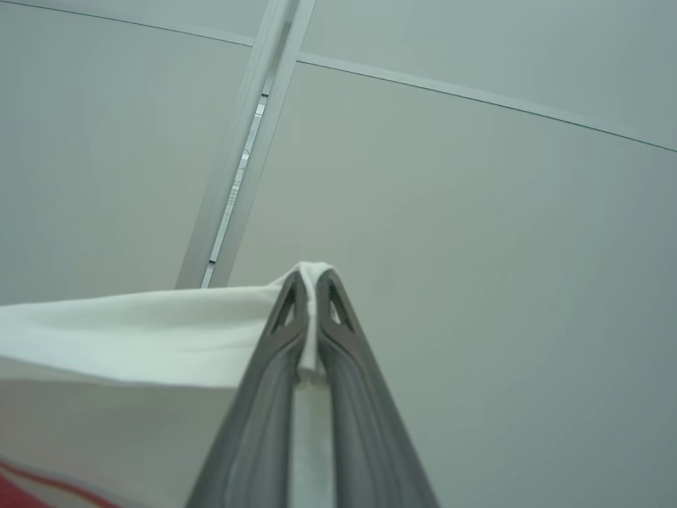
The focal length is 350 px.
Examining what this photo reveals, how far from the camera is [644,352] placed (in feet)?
1.741

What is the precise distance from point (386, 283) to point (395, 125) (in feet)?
0.763

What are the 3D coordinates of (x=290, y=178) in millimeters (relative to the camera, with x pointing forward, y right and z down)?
(516, -71, -112)

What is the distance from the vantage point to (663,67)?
52.7 centimetres

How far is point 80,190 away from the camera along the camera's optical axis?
503 millimetres

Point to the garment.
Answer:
(96,331)

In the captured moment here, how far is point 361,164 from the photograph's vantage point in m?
0.521

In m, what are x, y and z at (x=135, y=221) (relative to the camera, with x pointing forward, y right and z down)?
(0.507, -0.313, -0.051)

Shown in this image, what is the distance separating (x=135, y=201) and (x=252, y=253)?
203 millimetres

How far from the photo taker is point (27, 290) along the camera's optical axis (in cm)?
49.6

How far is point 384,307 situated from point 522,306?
0.197 metres

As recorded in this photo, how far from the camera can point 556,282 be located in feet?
1.738

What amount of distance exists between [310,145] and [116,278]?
363 mm

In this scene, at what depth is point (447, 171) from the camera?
0.526 metres

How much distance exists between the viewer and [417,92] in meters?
0.528
